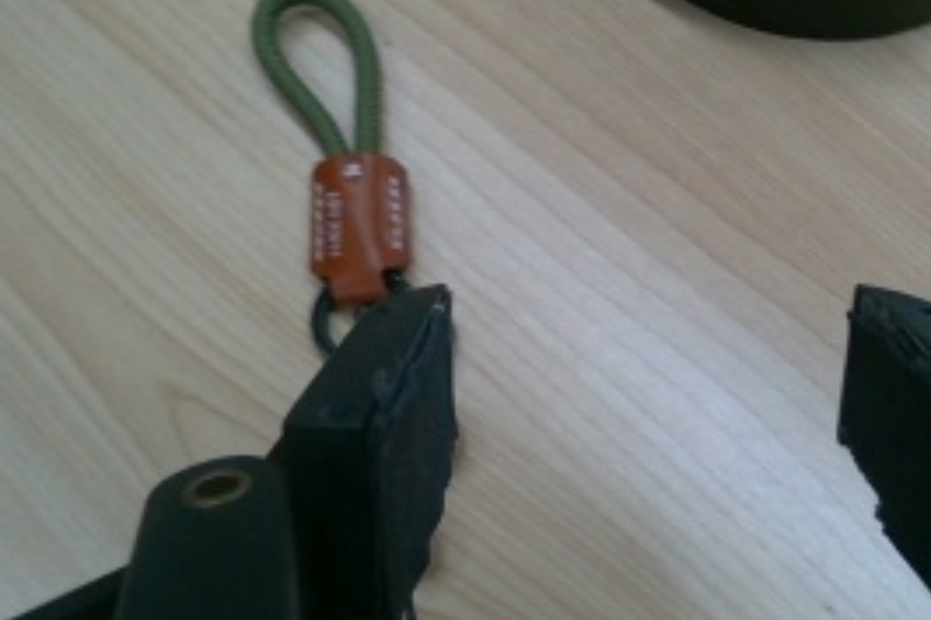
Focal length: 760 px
(1) Camera distance of the tag at (x=358, y=183)?
(A) 362 mm (B) 198 mm (C) 664 mm
Solution: B
(2) the tag at (x=358, y=183), width
(A) 24 mm (B) 46 mm
Solution: A
